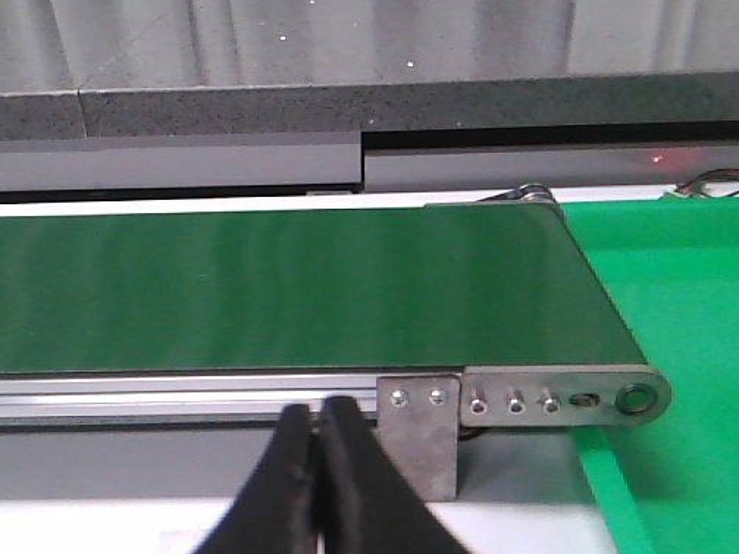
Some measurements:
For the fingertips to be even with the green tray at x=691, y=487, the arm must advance 0.165 metres.
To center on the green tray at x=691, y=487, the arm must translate right.
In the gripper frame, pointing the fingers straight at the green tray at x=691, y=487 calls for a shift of 0.160 metres right and 0.134 metres down.
